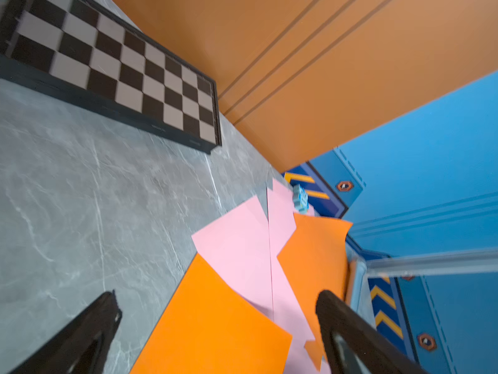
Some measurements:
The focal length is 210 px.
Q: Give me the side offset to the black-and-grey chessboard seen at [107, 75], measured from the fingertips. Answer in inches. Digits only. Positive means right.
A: -6.0
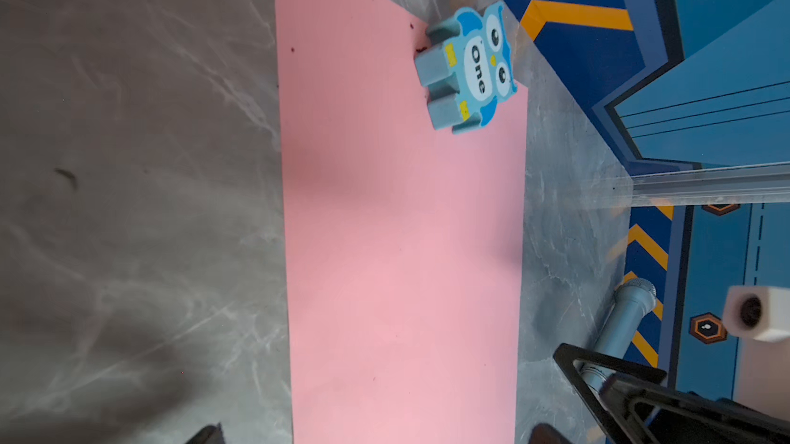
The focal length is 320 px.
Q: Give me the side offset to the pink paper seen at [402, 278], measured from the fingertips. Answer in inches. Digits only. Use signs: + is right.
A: +0.5
